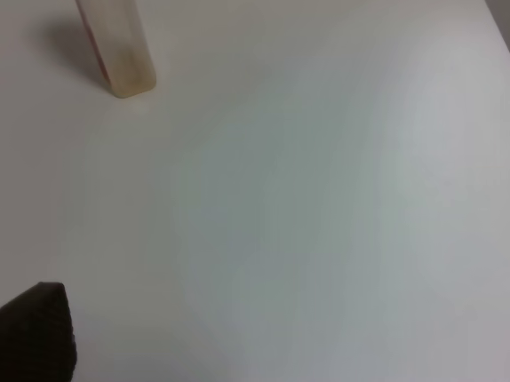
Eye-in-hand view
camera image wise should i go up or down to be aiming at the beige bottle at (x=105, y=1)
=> Up.
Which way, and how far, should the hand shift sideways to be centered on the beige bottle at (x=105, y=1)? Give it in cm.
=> 13.7 cm left.
